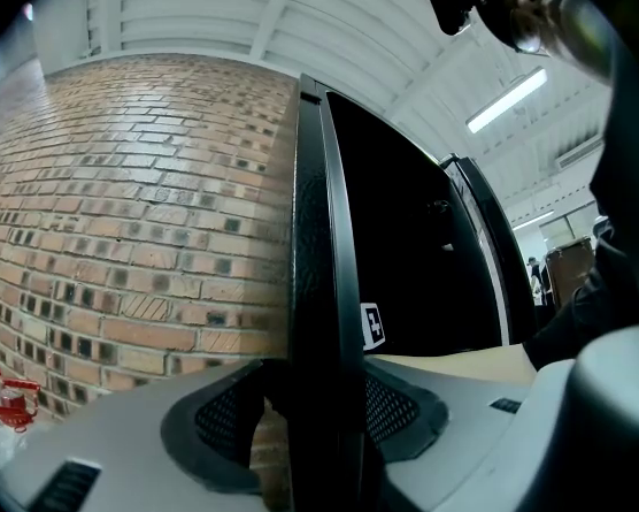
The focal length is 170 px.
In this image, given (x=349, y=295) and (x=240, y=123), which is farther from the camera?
(x=240, y=123)

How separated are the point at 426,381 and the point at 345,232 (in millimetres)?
87

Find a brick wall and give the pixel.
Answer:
(136,230)

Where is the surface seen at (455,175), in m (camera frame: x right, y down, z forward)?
(0.308, -0.186, 0.323)

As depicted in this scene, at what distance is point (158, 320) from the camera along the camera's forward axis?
27.4 cm

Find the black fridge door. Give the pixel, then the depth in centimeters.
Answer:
(313, 206), 10.0 centimeters

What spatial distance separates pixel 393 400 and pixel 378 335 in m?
0.20

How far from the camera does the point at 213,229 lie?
1.322 feet

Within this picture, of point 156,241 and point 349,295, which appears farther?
point 156,241

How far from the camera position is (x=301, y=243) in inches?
3.62

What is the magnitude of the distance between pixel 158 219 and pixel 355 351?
20.57 inches

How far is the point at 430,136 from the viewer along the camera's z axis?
70.38 inches

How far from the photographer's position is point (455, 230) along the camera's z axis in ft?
0.98

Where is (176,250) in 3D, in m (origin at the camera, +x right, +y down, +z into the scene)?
(-0.342, -0.019, 0.342)

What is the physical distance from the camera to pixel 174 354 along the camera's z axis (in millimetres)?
266

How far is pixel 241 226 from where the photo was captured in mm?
444

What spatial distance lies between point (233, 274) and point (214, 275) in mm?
47

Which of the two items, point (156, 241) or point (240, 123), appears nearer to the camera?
point (156, 241)

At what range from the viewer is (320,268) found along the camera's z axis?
0.290ft
